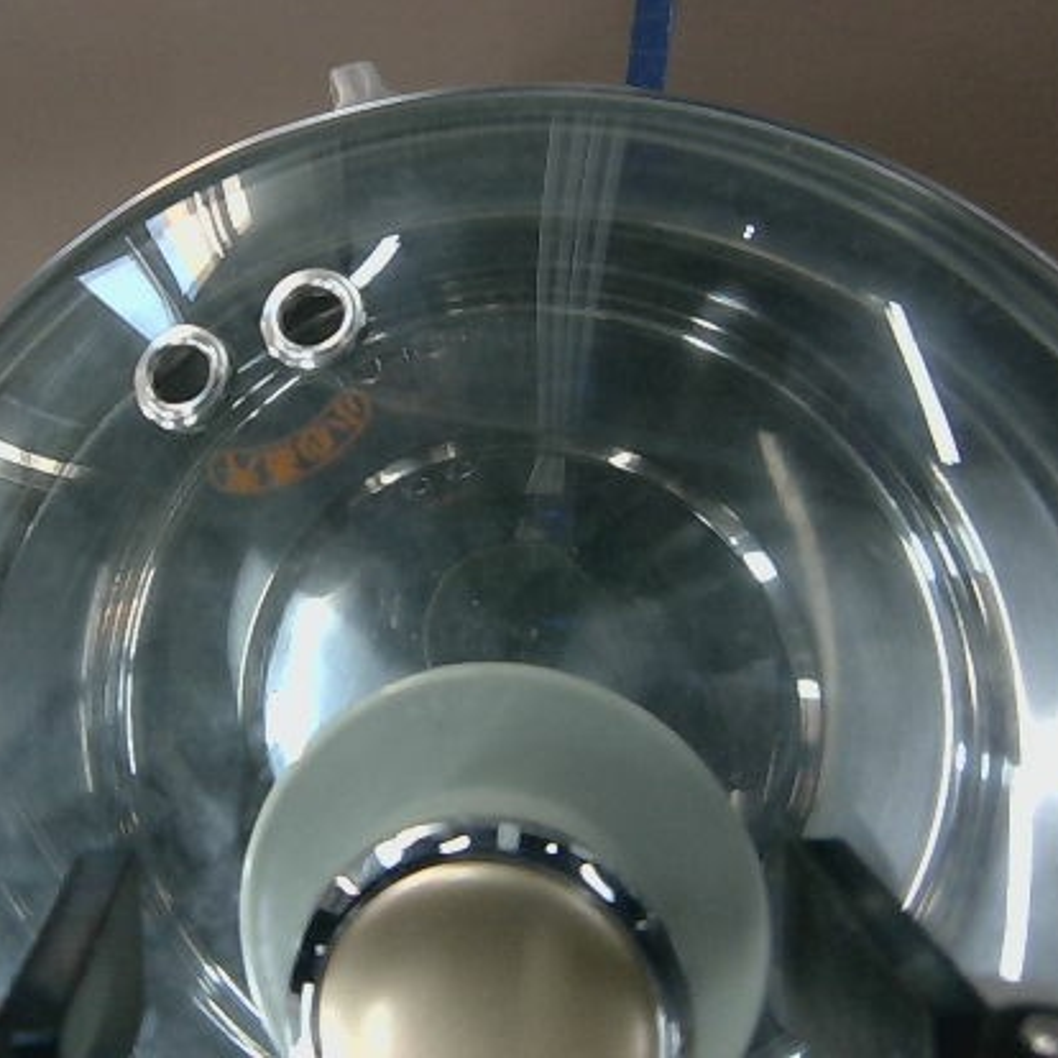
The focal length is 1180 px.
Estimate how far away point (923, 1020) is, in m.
0.110
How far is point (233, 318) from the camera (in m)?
0.216
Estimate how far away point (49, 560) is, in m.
0.220
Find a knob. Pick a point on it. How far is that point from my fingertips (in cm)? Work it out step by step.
Where the fingertips would meet: at (455, 881), depth: about 16.0 cm
Knob: at (494, 990), depth: about 12.5 cm
Ahead = object depth - fingertip depth = 12.5 - 16.0 = -3.5 cm
Right of the fingertips: about 0.2 cm
Down from the fingertips: about -0.1 cm
Distance = sqrt(ahead^2 + right^2 + down^2) = sqrt((-3.5)^2 + 0.2^2 + (-0.1)^2) = 3.5 cm
